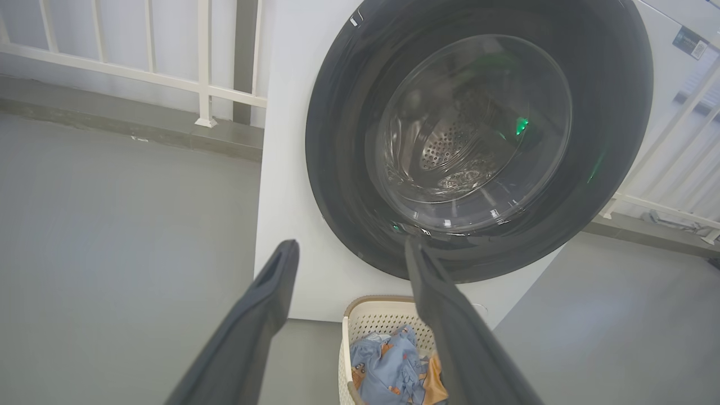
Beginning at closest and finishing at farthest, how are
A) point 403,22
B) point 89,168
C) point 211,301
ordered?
point 403,22 < point 211,301 < point 89,168

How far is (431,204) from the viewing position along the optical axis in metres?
0.50

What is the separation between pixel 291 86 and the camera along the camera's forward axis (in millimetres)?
350

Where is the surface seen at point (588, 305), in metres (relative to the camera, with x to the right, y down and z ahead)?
(0.757, 0.364, 0.894)

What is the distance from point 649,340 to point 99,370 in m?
1.39

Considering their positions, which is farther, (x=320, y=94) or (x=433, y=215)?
(x=433, y=215)

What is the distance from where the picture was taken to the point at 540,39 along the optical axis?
1.100 ft

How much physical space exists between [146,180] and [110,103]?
1.802ft

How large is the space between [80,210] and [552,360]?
4.166ft

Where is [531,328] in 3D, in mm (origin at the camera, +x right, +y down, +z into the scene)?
(475, 368, 752)

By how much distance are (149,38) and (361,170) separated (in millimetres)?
1081

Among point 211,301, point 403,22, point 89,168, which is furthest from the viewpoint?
point 89,168

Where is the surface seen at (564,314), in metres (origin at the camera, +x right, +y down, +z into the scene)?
(0.629, 0.365, 0.833)

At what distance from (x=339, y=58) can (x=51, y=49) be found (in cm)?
132.9

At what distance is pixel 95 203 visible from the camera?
0.74m

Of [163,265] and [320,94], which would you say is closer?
[320,94]

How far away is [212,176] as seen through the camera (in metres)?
0.99

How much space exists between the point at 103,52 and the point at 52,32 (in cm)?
18.2

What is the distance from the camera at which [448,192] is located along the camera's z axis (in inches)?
19.66

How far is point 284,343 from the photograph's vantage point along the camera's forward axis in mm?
554

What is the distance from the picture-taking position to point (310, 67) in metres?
0.34

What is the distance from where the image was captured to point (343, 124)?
35.8 cm

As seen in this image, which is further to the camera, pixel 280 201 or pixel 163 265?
pixel 163 265
